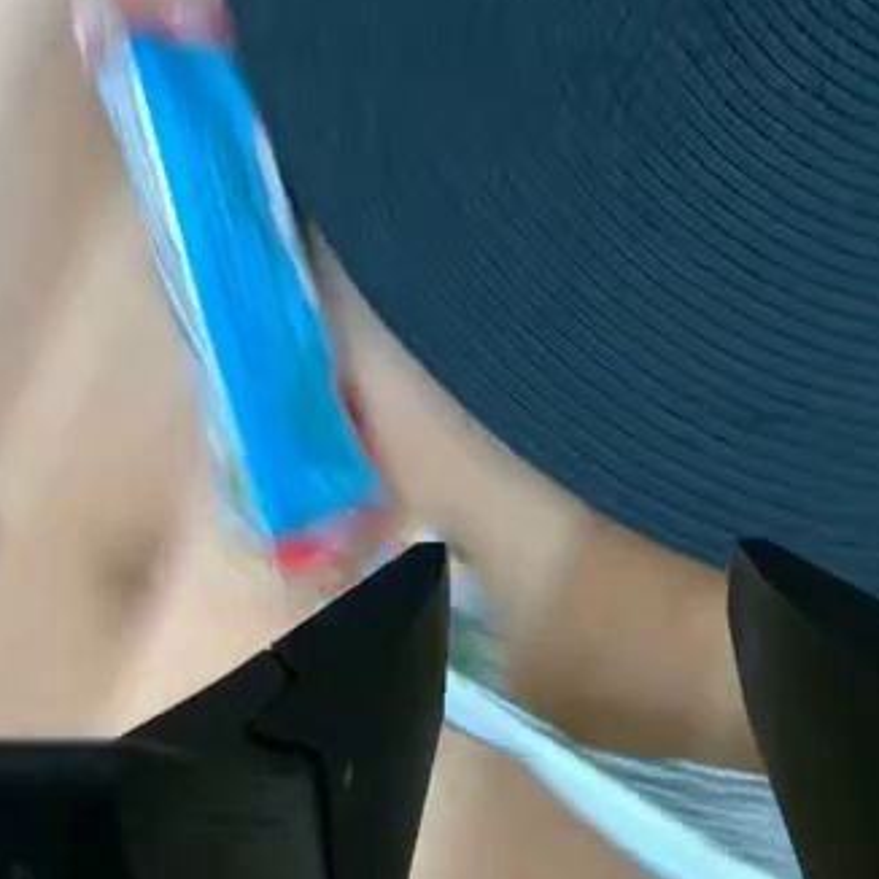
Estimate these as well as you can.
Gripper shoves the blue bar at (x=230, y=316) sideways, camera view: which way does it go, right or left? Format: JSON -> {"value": "left"}
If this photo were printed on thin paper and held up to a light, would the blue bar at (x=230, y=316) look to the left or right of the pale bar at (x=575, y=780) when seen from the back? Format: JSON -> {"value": "right"}
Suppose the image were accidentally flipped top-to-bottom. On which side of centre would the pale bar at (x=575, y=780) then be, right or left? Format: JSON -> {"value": "right"}
